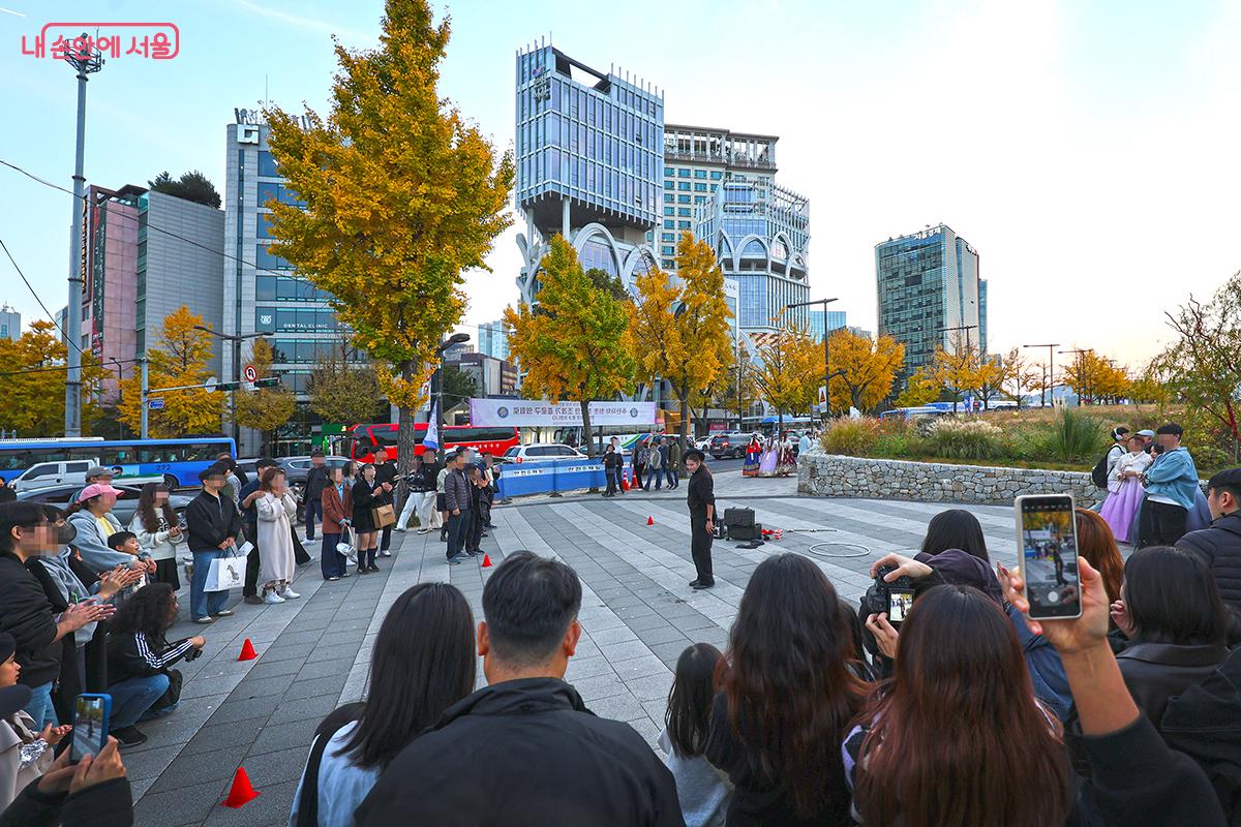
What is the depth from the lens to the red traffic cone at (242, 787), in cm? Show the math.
Edges: (244, 767), (227, 807)
Real size across the line of sight: about 26.0 cm
Size in the image = sqrt((244 - 227)^2 + (807 - 767)^2) = 43 px
Focal length: about 570 px
Distance = focal length * real size / size in the image = 570 * 26.0 / 43 = 344.7 cm
